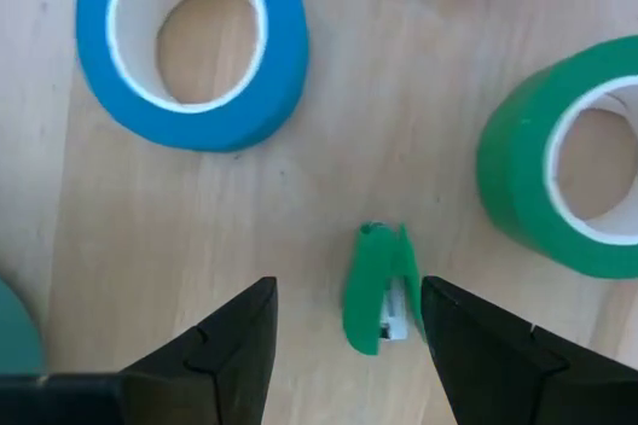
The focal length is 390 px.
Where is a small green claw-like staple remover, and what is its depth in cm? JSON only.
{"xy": [380, 290], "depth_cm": 11.5}
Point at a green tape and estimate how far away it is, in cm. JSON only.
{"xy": [592, 158], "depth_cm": 12.2}
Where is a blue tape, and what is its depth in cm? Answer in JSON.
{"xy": [193, 54], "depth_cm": 12.7}
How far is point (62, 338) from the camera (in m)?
0.14
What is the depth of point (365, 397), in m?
0.14
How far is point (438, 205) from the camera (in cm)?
12.7
